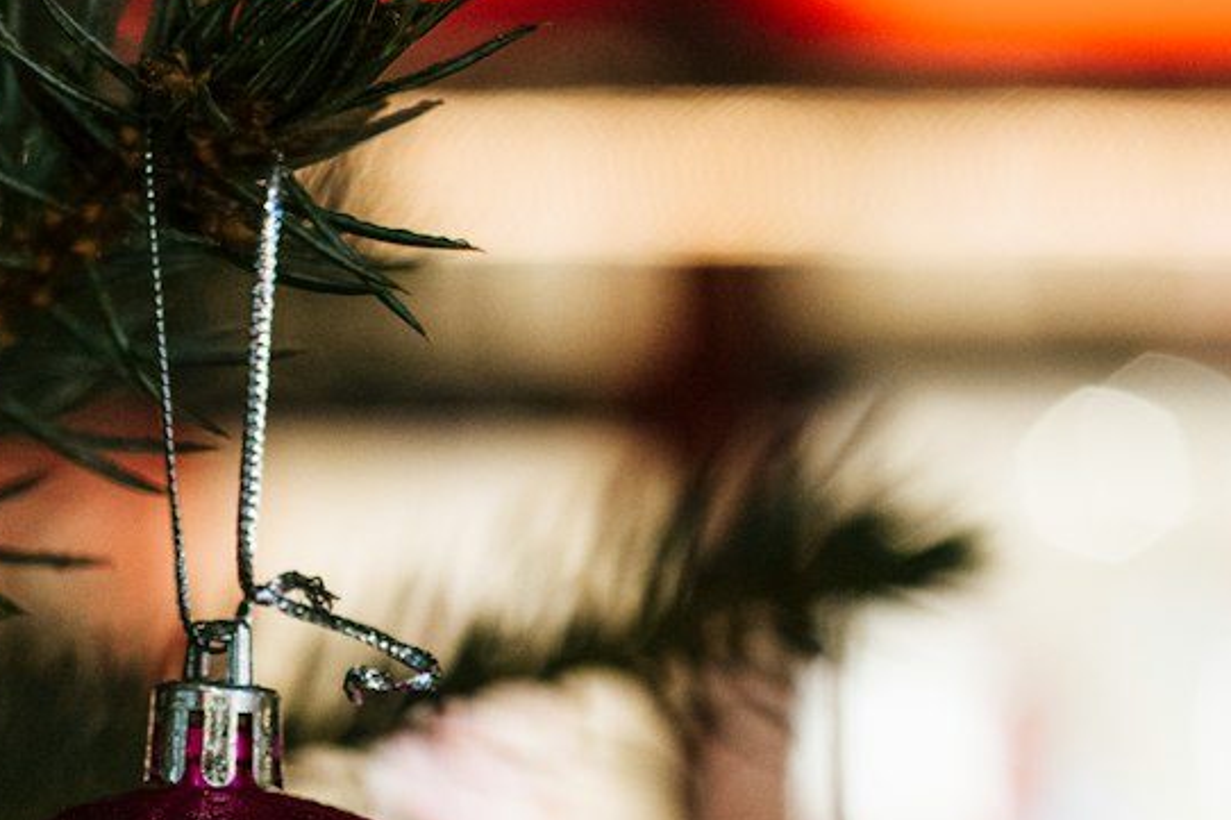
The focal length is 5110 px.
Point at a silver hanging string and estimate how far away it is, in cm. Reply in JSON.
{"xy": [255, 421], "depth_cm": 43.2}
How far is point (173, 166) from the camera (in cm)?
40.3
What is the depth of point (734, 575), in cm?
58.1
